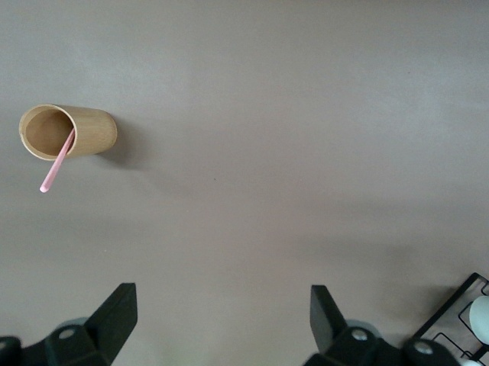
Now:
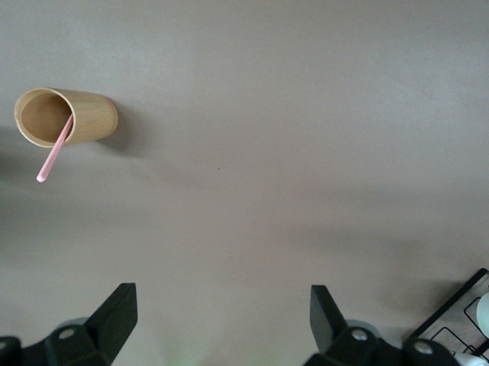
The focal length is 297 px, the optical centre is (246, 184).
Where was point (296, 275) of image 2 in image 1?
[292, 283]
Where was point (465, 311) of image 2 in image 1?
[460, 316]
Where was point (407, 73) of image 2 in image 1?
[392, 85]
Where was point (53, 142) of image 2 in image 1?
[56, 156]
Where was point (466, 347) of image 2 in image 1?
[463, 352]
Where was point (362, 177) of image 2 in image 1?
[353, 185]
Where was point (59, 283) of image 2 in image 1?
[59, 295]
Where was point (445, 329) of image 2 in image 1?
[440, 334]
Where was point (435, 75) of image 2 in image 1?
[418, 87]
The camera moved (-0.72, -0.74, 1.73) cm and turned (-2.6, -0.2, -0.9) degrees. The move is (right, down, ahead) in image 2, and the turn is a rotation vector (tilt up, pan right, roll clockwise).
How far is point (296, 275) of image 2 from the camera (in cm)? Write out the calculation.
Same point in image 1: (292, 283)
Lens distortion: small
Corrected for the turn = (292, 283) rotated by (2.6, 0.2, 0.9) degrees = (291, 269)
Shift in y = 269 − 275 = -6 px, too small to triangulate
Depth ≈ 57.7 cm
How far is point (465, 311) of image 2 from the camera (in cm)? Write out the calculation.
Same point in image 1: (460, 316)
Lens distortion: small
Corrected for the turn = (460, 316) rotated by (2.6, 0.2, 0.9) degrees = (456, 304)
Shift in x = 456 − 465 = -9 px, too small to triangulate
Depth ≈ 57.0 cm
